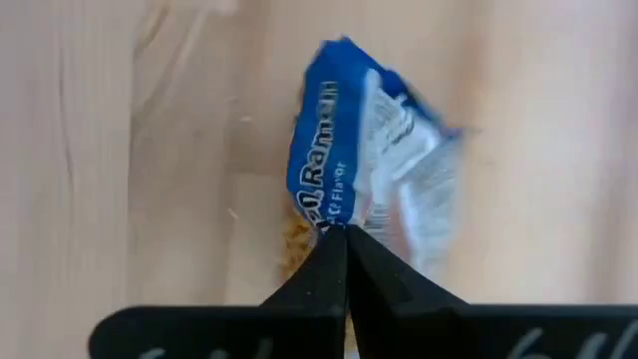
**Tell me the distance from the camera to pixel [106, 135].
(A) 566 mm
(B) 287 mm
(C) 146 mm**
(C)

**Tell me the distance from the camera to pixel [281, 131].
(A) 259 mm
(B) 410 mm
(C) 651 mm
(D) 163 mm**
(D)

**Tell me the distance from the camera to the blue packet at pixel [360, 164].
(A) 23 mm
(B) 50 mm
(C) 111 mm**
(C)

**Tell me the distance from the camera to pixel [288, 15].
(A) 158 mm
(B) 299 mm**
(A)

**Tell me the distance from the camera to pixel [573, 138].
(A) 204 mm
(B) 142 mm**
(A)

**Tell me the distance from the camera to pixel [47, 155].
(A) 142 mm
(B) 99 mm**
(A)

